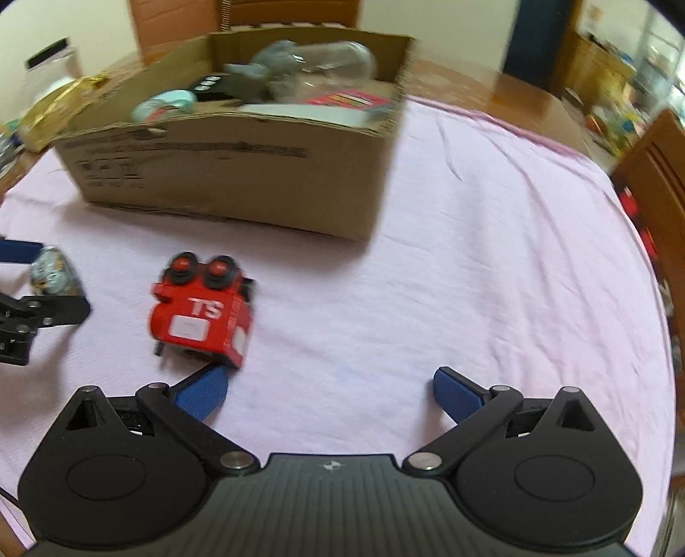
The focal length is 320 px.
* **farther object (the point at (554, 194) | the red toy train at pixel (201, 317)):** The point at (554, 194).
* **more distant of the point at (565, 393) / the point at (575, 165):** The point at (575, 165).
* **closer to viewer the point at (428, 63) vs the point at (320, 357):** The point at (320, 357).
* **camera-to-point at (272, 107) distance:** 17.5 cm.
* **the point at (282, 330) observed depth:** 16.4 cm.
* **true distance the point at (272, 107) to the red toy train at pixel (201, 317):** 13.6 cm.
